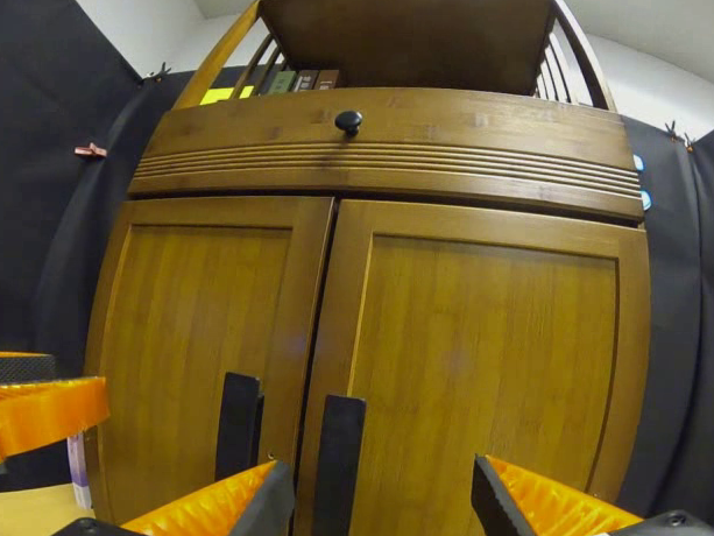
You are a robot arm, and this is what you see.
The double-door shoe cabinet at (x=376, y=332) vs the small round drawer knob at (x=348, y=120): is the first one farther from the camera? True or false?
False.
Quick one: depth of the surface at (x=404, y=209), in inches? Reply in plain English.
12.1 in or so.
Who's closer to the camera, the surface at (x=363, y=266) or the surface at (x=185, y=44)? Reply in plain English.
That would be the surface at (x=363, y=266).
Tell me how far into the scene the surface at (x=348, y=184) sits, measured from the camera. (in inches) Reply in plain English.
Its depth is about 12.9 in.
